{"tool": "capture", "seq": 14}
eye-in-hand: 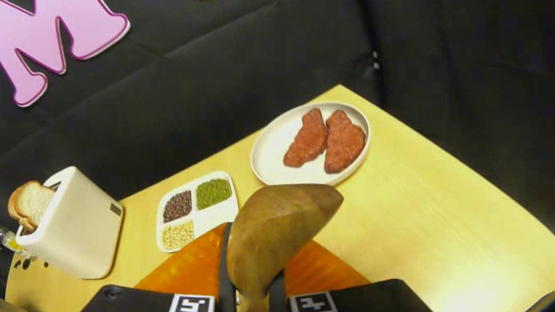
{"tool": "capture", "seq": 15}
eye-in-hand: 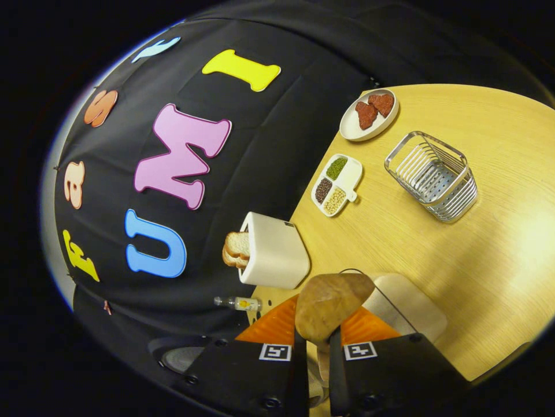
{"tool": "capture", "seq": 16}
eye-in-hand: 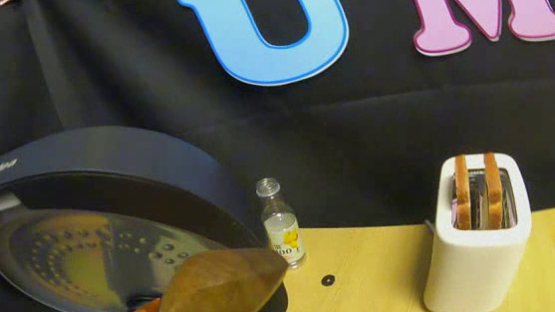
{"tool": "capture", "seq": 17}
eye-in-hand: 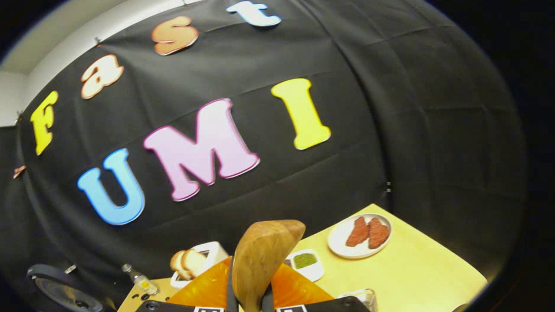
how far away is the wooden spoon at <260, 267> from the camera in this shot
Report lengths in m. 0.074 m
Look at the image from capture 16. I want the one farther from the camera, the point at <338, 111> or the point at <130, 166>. the point at <338, 111>
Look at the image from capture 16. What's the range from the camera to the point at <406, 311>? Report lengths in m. 0.412 m
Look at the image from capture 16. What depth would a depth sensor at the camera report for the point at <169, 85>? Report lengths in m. 0.626 m
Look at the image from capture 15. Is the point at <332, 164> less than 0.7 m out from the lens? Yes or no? yes
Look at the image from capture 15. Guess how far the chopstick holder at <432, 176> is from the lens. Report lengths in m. 0.195 m
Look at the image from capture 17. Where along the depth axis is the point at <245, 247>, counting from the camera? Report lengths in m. 0.076 m
